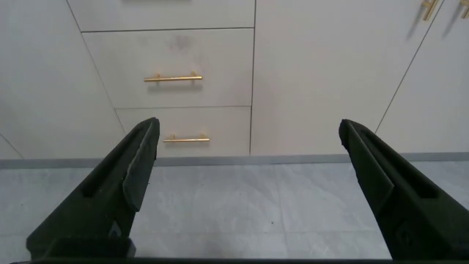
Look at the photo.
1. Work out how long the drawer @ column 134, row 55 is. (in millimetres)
420 millimetres
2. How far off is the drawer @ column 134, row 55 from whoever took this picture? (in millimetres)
625 millimetres
